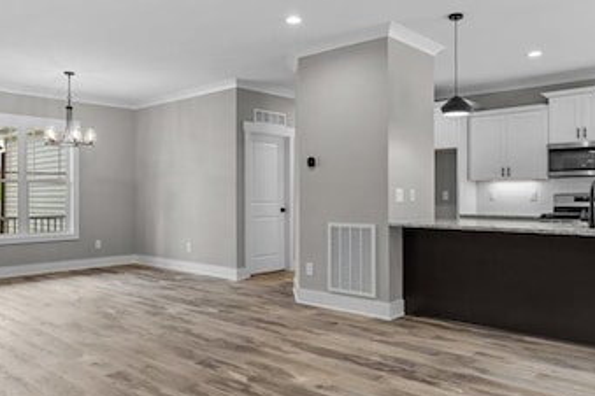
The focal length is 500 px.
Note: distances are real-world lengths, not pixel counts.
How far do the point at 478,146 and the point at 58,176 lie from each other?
21.2 ft

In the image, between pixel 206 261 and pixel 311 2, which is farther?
pixel 206 261

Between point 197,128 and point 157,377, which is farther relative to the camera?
point 197,128

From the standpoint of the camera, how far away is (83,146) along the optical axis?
7830 mm

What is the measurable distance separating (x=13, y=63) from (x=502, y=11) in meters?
5.58

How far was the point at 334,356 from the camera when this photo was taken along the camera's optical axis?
3747 mm

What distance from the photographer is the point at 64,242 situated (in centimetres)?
786

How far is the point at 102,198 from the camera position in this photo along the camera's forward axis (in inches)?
328

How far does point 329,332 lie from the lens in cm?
442

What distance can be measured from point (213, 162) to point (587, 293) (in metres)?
5.10

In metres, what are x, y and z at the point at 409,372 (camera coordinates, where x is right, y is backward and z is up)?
(0.76, -3.41, -1.18)

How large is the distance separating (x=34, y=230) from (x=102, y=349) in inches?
181

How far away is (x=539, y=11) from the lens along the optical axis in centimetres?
439

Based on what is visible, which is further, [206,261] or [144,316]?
[206,261]

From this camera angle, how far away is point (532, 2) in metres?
4.20

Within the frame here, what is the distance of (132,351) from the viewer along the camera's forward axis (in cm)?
385

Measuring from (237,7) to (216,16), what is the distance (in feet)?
0.98

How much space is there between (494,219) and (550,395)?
4396 millimetres

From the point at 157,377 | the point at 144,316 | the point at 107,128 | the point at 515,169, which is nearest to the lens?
the point at 157,377

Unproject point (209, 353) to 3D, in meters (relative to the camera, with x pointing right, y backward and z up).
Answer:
(-0.68, -3.83, -1.19)

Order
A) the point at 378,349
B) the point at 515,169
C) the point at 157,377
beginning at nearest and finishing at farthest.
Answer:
the point at 157,377 < the point at 378,349 < the point at 515,169

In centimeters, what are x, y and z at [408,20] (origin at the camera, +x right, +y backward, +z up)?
(102, -462, 166)

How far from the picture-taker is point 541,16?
14.8 ft
